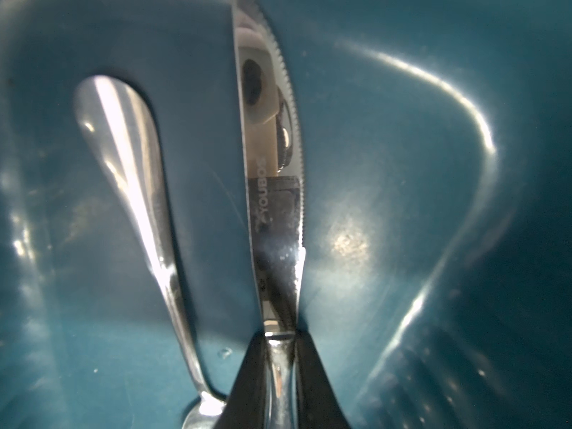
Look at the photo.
Would the left-right distance between the knife located at [273, 207] and the spoon located at [136, 193] start shrinking if the knife located at [273, 207] rolled toward the left of the picture?
yes
If you read the photo like a line of English text, does the spoon located at [136, 193] come before or after the middle?
before
